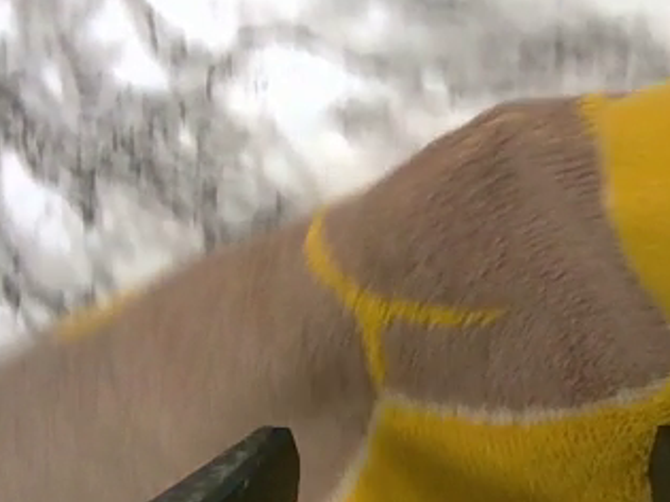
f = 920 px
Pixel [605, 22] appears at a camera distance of 15 centimeters.
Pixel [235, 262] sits 19 centimeters from the camera.
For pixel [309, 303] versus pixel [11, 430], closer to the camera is pixel [309, 303].
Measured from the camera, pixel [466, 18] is 17 centimeters away.
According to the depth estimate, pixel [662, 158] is 13 centimeters from the camera.
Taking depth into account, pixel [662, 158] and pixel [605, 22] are 3 centimeters apart.
